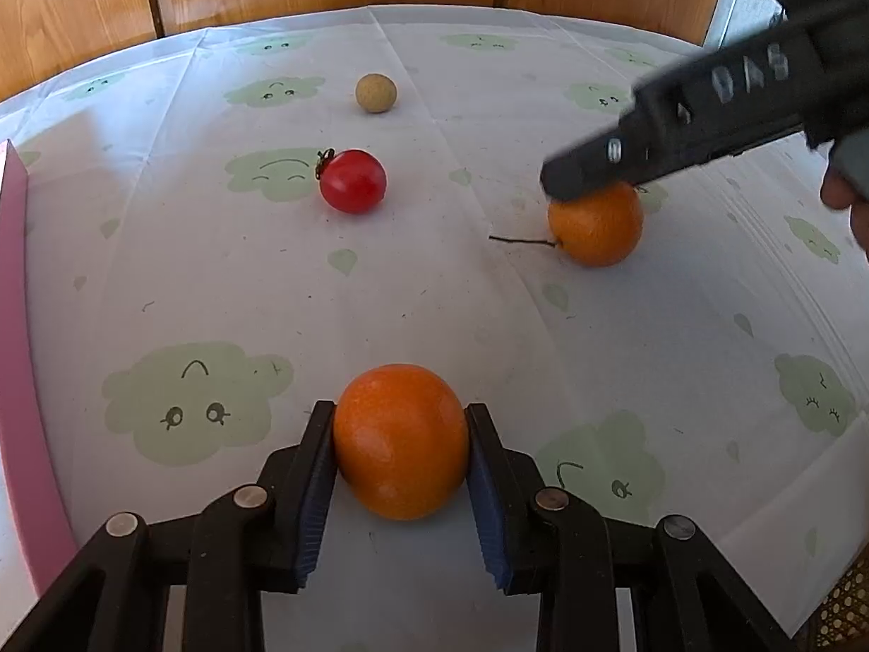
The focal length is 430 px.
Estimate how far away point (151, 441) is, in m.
0.12
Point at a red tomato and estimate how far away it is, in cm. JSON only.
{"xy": [352, 179], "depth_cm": 17.4}
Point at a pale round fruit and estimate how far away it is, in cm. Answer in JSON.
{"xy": [375, 90], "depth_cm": 23.3}
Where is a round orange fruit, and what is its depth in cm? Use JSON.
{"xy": [399, 428], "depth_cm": 9.5}
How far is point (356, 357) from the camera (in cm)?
14.4
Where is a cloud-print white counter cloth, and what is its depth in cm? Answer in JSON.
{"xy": [737, 377], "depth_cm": 14.1}
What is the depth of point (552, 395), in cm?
13.7
